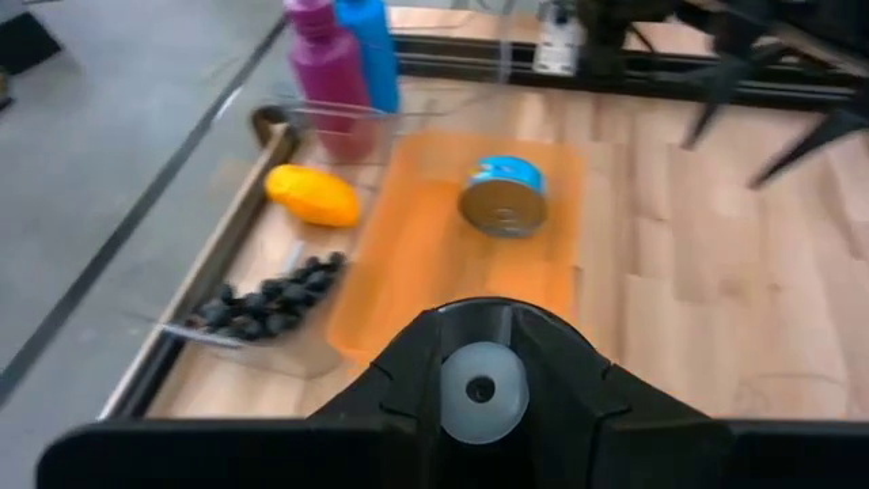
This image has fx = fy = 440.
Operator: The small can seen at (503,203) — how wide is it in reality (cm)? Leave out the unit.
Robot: 8.0
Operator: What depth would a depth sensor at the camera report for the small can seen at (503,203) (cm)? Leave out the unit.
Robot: 42.7
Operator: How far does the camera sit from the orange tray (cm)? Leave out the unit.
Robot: 45.4
